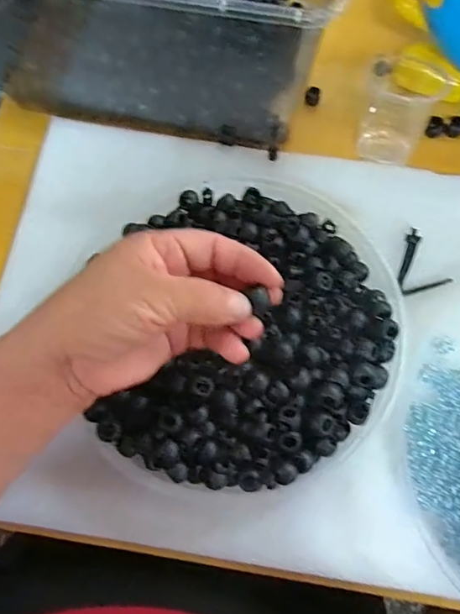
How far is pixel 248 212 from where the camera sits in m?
0.35

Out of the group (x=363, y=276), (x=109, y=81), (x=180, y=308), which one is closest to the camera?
(x=180, y=308)

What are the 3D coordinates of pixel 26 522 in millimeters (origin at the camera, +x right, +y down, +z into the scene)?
(-120, 128, 282)

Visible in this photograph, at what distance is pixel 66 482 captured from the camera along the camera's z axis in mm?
293

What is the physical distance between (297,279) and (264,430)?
0.10m

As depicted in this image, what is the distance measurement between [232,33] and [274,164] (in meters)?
0.14

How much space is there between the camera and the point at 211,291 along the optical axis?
0.23 meters

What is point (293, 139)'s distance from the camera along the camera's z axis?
454 mm

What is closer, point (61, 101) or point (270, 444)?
point (270, 444)

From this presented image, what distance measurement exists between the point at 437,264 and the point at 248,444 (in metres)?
0.21

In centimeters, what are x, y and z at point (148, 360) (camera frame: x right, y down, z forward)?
(-4.1, 2.8, 24.4)

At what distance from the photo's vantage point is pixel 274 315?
12.64 inches

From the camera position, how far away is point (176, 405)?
29.1cm

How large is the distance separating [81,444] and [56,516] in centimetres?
4.8

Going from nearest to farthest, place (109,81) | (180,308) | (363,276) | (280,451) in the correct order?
(180,308) → (280,451) → (363,276) → (109,81)

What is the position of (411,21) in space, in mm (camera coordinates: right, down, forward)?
(157, -244, 426)

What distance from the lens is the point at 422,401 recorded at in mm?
331

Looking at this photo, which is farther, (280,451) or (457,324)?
(457,324)

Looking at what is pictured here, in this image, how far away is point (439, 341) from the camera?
0.35 meters

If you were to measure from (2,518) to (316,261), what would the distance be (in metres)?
0.25

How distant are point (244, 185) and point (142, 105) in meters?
0.13

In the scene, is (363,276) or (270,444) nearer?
(270,444)

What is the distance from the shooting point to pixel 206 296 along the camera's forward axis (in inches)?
9.04
